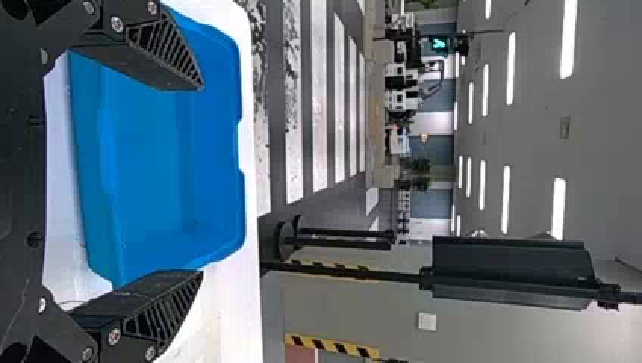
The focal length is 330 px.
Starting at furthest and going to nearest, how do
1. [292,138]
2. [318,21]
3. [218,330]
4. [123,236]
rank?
[318,21]
[292,138]
[218,330]
[123,236]

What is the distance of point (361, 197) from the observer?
6333 millimetres

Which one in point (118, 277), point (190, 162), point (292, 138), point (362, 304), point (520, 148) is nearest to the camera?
point (118, 277)

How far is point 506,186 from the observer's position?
581.0 cm

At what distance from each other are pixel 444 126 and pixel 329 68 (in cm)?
781.3

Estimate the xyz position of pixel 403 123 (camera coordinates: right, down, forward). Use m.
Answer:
(2.463, -1.716, 9.829)

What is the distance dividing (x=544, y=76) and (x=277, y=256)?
425.3 centimetres

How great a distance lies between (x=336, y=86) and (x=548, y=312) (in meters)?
3.388

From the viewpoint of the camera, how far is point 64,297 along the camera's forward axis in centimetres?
33.5

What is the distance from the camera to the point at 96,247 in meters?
0.333

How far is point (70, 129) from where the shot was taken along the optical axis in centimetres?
33.9

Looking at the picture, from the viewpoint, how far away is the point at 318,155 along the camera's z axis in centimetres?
368.9

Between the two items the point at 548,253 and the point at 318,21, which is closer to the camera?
the point at 548,253

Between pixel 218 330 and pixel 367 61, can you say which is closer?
pixel 218 330

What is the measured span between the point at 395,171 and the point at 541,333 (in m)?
6.005

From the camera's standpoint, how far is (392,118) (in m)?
10.008

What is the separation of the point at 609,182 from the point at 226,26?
355.0 centimetres

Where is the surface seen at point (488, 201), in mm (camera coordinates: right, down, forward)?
(3649, 474, 7132)

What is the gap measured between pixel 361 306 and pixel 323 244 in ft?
1.859

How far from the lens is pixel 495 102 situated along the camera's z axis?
22.160ft

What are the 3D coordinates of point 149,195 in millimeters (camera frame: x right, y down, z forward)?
(-230, 21, 435)

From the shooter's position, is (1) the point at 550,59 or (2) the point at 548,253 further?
(1) the point at 550,59

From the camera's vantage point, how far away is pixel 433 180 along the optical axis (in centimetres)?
1097.4
